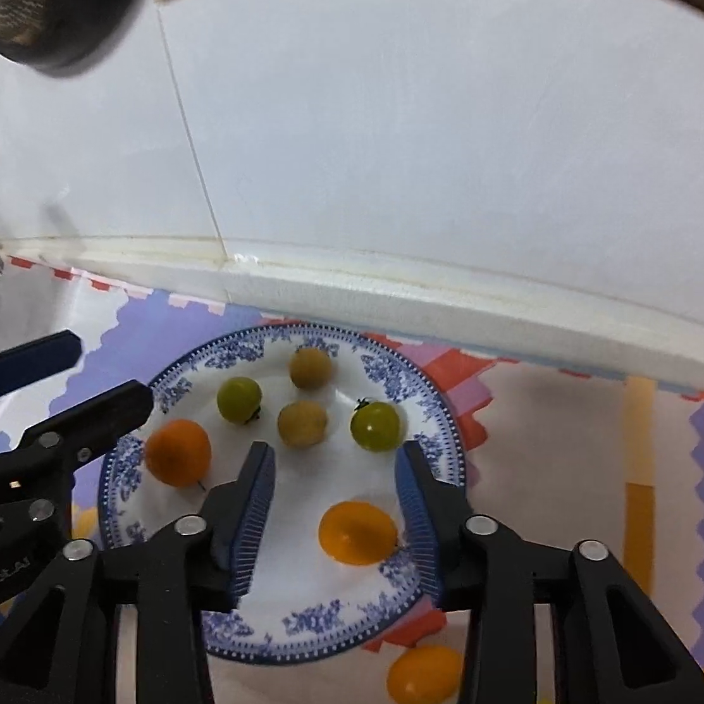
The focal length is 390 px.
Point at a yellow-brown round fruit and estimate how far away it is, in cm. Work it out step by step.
Position in the image: (303, 420)
Edge pixels: (277, 424), (326, 424)
Apparent size = 326 - 277 = 49 px
Actual size ≈ 2.8 cm
Depth = focal length × actual size / apparent size = 390 × 2.8 / 49 = 22.3 cm
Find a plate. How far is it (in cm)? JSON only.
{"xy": [310, 606], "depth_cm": 15.6}
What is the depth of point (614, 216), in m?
0.16
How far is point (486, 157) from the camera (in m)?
0.17
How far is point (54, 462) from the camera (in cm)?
8.5
